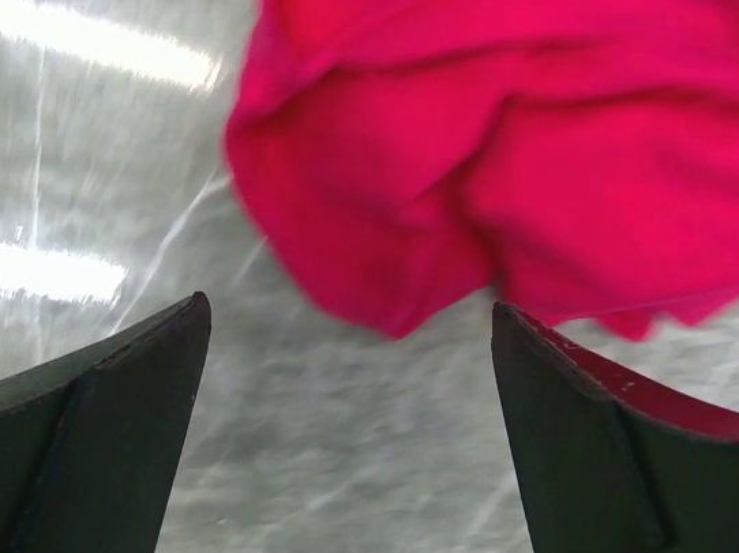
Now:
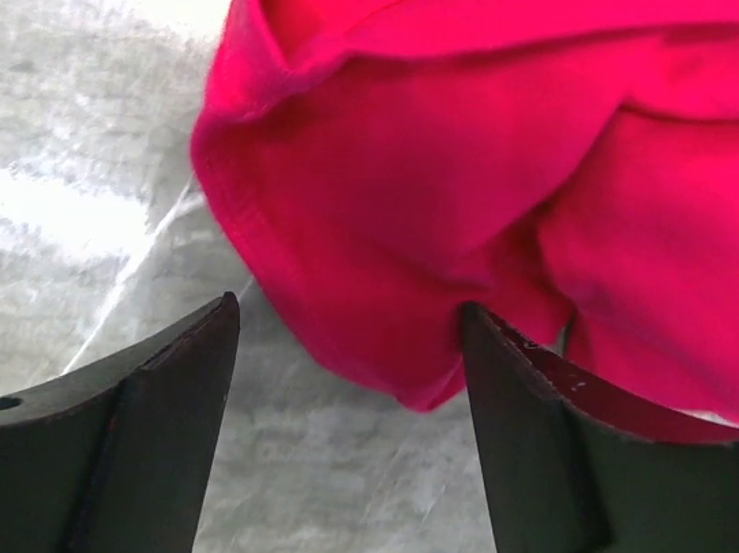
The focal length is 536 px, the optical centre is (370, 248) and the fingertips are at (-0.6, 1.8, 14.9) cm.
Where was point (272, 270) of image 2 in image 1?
[279, 230]
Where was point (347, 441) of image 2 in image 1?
[338, 373]
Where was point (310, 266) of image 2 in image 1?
[307, 222]
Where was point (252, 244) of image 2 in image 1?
[265, 210]
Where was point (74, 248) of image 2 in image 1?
[129, 222]
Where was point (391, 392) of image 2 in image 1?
[371, 323]
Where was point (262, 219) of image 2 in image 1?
[271, 191]
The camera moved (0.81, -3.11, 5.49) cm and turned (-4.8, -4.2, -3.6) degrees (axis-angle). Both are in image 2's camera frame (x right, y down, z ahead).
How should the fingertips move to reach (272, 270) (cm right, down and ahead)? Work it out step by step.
Same point in image 1: (279, 230)
Lens distortion: small
Corrected for the turn = (279, 230) rotated by (4.8, 4.2, 3.6) degrees = (321, 181)
Parallax in y = 181 - 270 = -89 px
Pixels from centre = 181 - 248 = -67 px
Depth = (focal length * move down - pixels from centre * move ahead) / parallax = (536 * (-3.11) - (-67) * 5.49) / (-89) = (-1666.96 - (-367.83)) / (-89) = -1299.13 / (-89) = 14.6 cm
Right of the camera = (x - centre x) * depth / focal length = (272 - 370) * 14.6 / 536 = -2.7 cm
Down from the camera = (y - centre y) * depth / focal length = (270 - 248) * 14.6 / 536 = 0.6 cm
Offset = (right, down, depth) - fingertips = (-2.7, 0.6, 14.6) - (-0.6, 1.8, 14.9) = (-2.1, -1.2, -0.3) cm
Would the fingertips close on that exact spot? maybe
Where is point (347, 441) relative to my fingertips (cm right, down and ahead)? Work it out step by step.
Same point in image 1: (338, 373)
Lens distortion: small
Corrected for the turn = (338, 373) rotated by (4.8, 4.2, 3.6) degrees = (371, 325)
Parallax in y = 325 - 441 = -116 px
Pixels from centre = 325 - 248 = 77 px
Depth = (focal length * move down - pixels from centre * move ahead) / parallax = (536 * (-3.11) - 77 * 5.49) / (-116) = (-1666.96 - 422.73) / (-116) = -2089.69 / (-116) = 18.0 cm
Right of the camera = (x - centre x) * depth / focal length = (347 - 370) * 18.0 / 536 = -0.8 cm
Down from the camera = (y - centre y) * depth / focal length = (441 - 248) * 18.0 / 536 = 6.5 cm
Offset = (right, down, depth) - fingertips = (-0.8, 6.5, 18.0) - (-0.6, 1.8, 14.9) = (-0.2, 4.7, 3.1) cm
Would the fingertips close on that exact spot? no
